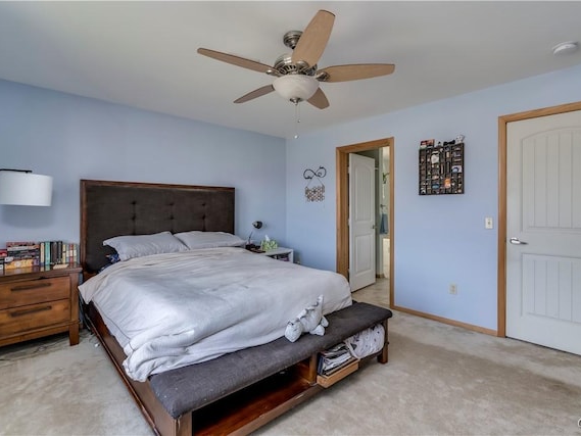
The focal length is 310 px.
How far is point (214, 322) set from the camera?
66.1 inches

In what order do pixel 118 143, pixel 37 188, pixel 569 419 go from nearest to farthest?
pixel 569 419, pixel 37 188, pixel 118 143

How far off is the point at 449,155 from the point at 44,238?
4078 mm

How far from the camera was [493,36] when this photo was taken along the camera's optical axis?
2061mm

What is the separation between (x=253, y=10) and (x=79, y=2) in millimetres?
971

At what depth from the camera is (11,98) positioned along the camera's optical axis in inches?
109

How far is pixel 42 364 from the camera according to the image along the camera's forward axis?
95.1 inches

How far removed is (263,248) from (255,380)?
2.80m

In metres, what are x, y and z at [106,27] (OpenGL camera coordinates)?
(-1.16, 1.20, -1.95)

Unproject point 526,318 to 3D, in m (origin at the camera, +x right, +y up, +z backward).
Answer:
(2.16, -0.91, -2.81)

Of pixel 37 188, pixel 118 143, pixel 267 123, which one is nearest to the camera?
pixel 37 188

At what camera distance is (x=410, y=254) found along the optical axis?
11.9 ft

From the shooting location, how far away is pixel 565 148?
101 inches

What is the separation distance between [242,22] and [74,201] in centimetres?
245

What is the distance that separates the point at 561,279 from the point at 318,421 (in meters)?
2.39

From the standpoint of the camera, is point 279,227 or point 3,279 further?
point 279,227

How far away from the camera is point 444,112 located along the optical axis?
3.26 m

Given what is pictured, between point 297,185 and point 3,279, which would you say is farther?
point 297,185

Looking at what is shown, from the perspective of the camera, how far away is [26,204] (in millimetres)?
2513

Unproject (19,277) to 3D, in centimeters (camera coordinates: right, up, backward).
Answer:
(-215, -47, -247)

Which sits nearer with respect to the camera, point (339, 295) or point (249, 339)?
point (249, 339)

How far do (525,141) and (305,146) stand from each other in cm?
278

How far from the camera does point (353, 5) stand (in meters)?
1.74
